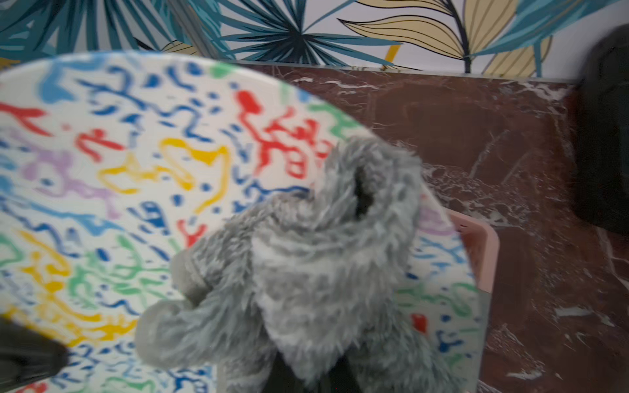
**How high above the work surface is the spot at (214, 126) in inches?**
About 12 inches

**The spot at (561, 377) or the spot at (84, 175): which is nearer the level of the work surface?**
The spot at (561, 377)

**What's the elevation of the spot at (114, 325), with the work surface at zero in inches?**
About 10 inches

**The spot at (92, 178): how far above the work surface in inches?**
About 11 inches

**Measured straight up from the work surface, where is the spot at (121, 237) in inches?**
About 11 inches

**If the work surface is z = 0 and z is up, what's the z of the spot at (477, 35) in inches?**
About 2 inches

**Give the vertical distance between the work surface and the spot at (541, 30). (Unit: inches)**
About 2 inches

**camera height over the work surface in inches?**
About 13 inches

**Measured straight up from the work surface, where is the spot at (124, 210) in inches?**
About 11 inches

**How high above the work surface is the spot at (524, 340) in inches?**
About 0 inches

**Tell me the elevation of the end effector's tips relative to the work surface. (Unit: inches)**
About 9 inches

